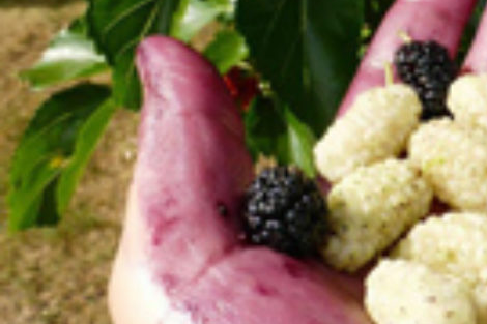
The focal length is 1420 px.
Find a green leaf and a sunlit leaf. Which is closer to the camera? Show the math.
Green leaf: at (298, 7), depth: about 44.0 cm
Sunlit leaf: at (56, 153), depth: about 49.1 cm
Compare the depths: 44.0 < 49.1
Closer: green leaf
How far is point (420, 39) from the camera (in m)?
0.484
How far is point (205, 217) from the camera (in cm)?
37.5
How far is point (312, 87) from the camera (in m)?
0.441
